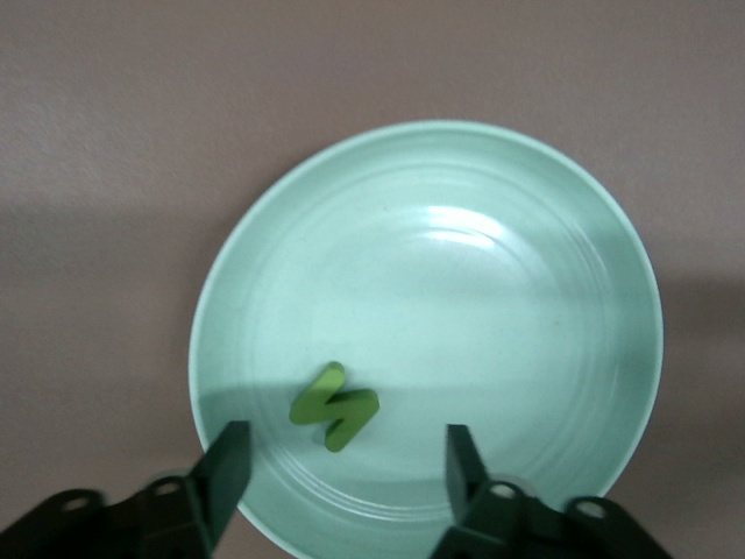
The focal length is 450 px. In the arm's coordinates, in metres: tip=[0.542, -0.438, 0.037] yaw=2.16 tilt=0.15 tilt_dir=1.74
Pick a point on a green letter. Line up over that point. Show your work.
Green letter: at (334, 408)
Going straight down, the gripper lands at: (342, 418)
Gap right in the image ≈ -0.002 m
Gap up in the image ≈ 0.005 m
Image right, in the arm's axes = (cos(yaw), sin(yaw)) = (cos(2.16), sin(2.16)) = (-0.556, 0.831)
Image up, in the arm's axes = (-sin(yaw), cos(yaw)) = (-0.831, -0.556)
Move = gap right × image right + gap up × image up = -0.002 × (-0.556, 0.831) + 0.005 × (-0.831, -0.556) = (-0.003, -0.004) m
Target = tip + move = (0.542, -0.438) + (-0.003, -0.004) = (0.539, -0.442) m
Distance to move = √((-0.003)² + (-0.004)²) = 0.005 m
Lined up before the move (within 0.02 m)? 0.005 < 0.02, so yes
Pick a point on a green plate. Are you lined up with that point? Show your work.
Green plate: at (581, 210)
Going straight down, the gripper lands at: (342, 418)
Gap right in the image ≈ 0.102 m
Gap up in the image ≈ 0.087 m
Image right, in the arm's axes = (cos(yaw), sin(yaw)) = (cos(2.16), sin(2.16)) = (-0.556, 0.831)
Image up, in the arm's axes = (-sin(yaw), cos(yaw)) = (-0.831, -0.556)
Move = gap right × image right + gap up × image up = 0.102 × (-0.556, 0.831) + 0.087 × (-0.831, -0.556) = (-0.129, 0.036) m
Target = tip + move = (0.542, -0.438) + (-0.129, 0.036) = (0.413, -0.402) m
Distance to move = √((-0.129)² + 0.036²) = 0.134 m
Lined up (within 0.02 m)? 0.134 ≥ 0.02, so no
